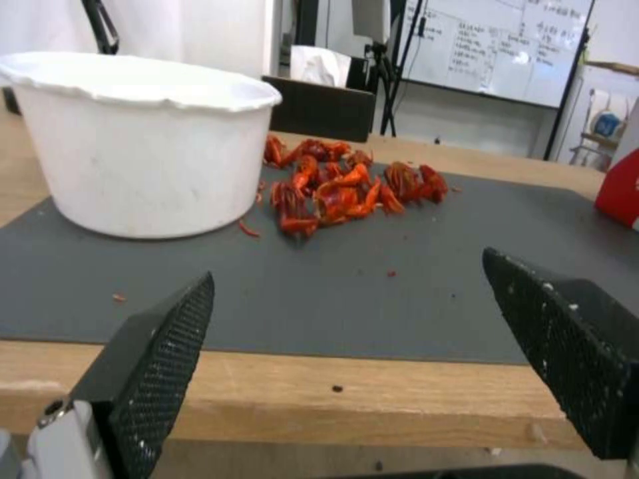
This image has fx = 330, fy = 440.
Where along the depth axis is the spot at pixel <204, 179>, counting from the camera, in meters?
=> The spot at pixel <204, 179> sits about 0.264m away.
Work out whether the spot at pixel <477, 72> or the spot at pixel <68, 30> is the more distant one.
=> The spot at pixel <477, 72> sits farther back.
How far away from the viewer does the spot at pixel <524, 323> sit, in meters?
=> Estimated at 0.094m.
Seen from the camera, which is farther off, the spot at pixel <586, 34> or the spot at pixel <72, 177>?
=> My answer is the spot at pixel <586, 34>.
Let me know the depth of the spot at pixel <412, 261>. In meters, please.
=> 0.304m.
